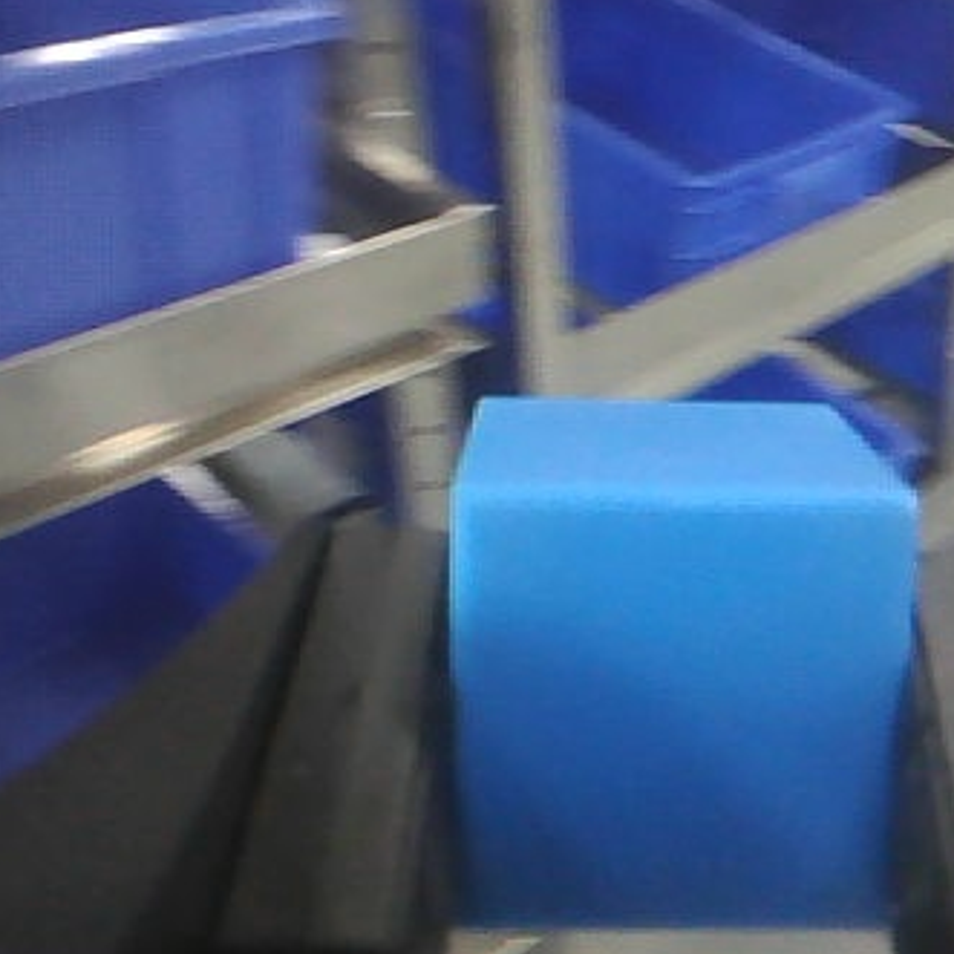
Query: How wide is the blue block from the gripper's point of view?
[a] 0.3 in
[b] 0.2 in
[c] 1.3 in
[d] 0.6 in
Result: c
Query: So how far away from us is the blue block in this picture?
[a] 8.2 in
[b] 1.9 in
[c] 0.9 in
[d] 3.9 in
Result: d
